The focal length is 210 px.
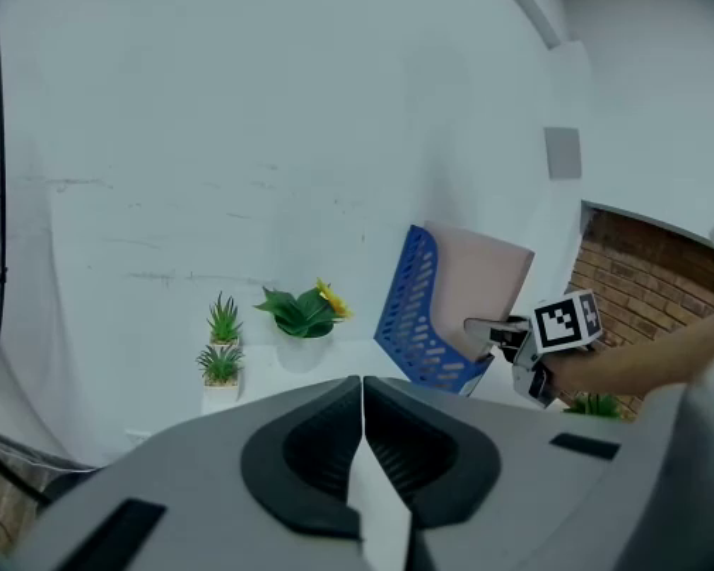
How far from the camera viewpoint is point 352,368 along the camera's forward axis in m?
0.43

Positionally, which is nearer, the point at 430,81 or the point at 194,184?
the point at 194,184

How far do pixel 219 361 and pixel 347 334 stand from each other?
29.7 cm

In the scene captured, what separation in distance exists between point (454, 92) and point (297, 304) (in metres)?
0.60

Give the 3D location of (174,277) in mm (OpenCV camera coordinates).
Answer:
(-315, -10, 303)

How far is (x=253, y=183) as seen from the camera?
1.000ft

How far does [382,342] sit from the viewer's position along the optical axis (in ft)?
1.70

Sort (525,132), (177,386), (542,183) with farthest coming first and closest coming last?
(542,183) → (525,132) → (177,386)

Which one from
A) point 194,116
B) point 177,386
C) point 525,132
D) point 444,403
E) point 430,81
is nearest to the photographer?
point 444,403

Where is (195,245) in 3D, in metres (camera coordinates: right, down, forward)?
(-0.268, -0.065, 0.302)

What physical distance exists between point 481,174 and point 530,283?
57.3cm

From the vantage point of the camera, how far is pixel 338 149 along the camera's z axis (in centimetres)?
33.7

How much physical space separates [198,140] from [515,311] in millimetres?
1166

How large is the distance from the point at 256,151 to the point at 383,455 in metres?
0.40

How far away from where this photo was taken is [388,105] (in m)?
0.34

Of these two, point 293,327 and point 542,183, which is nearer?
point 293,327

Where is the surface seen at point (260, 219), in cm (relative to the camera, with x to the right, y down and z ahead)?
(-16.3, -11.0, 33.2)

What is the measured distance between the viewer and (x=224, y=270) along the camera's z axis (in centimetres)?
33.7

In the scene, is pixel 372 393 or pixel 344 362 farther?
pixel 344 362

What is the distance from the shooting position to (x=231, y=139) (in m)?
0.26

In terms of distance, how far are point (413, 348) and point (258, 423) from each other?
0.41 m

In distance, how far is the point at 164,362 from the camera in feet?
1.08

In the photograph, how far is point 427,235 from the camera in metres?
0.42
